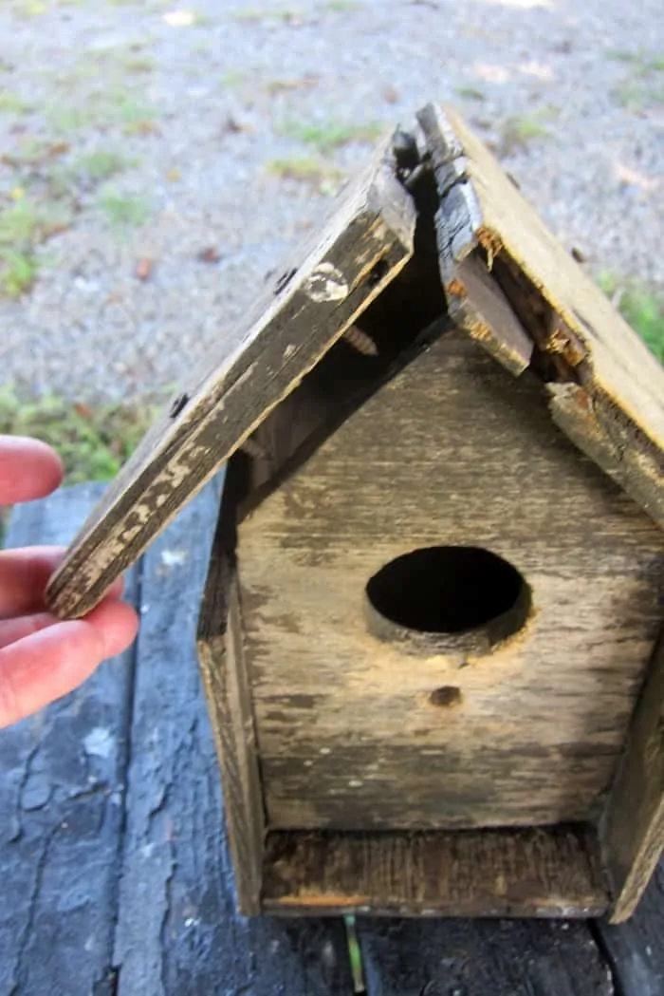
Before I go further, how long is the bottom board of birdhouse at pixel 437,873?
(A) 16.5 centimeters
(B) 27.7 centimeters
(C) 9.9 centimeters
Answer: C
Depth of the bottom board of birdhouse at pixel 437,873 from the viewer?
(A) 48.2 centimeters
(B) 103.4 centimeters
(C) 22.5 centimeters
(D) 221.5 centimeters
Answer: A
